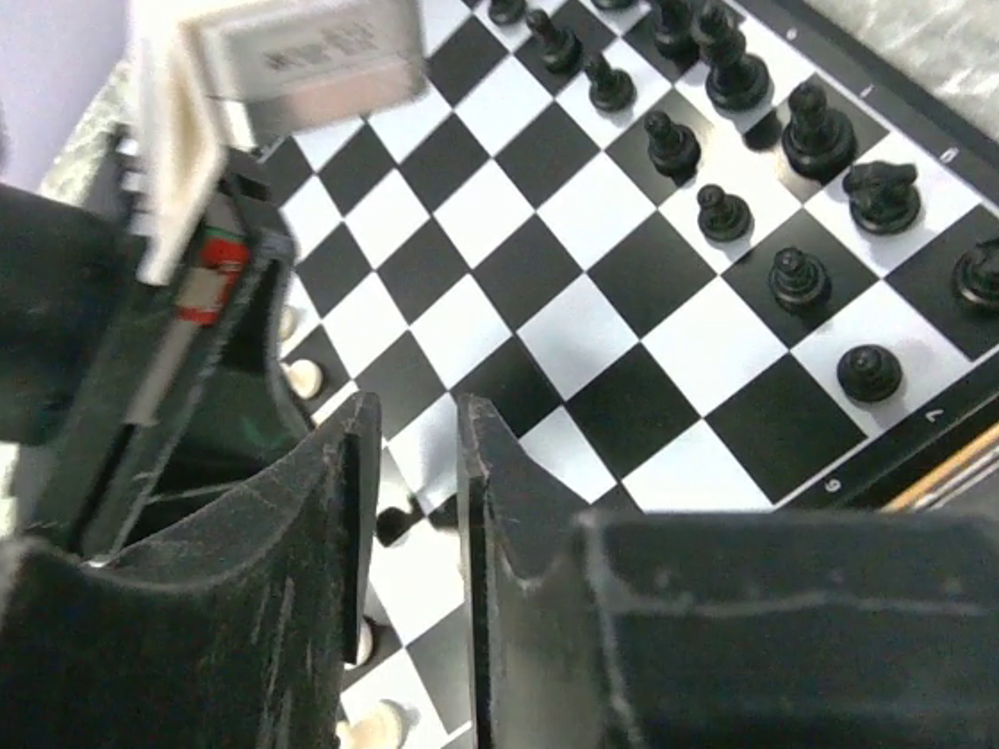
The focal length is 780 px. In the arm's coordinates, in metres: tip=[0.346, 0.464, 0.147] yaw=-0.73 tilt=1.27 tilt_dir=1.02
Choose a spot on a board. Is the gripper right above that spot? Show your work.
Board: at (514, 277)
Spot straight below the gripper: (617, 483)
Offset right in the image ≈ -0.031 m
Offset up in the image ≈ 0.074 m
Image right, in the arm's axes = (cos(yaw), sin(yaw)) = (cos(-0.73), sin(-0.73)) = (0.745, -0.667)
Image up, in the arm's axes = (-sin(yaw), cos(yaw)) = (0.667, 0.745)
Move = offset right × image right + offset up × image up = -0.031 × (0.745, -0.667) + 0.074 × (0.667, 0.745) = (0.026, 0.076) m
Target = tip + move = (0.346, 0.464) + (0.026, 0.076) = (0.372, 0.540) m
Distance to move = √(0.026² + 0.076²) = 0.080 m
Lined up (within 0.02 m)? 0.080 ≥ 0.02, so no
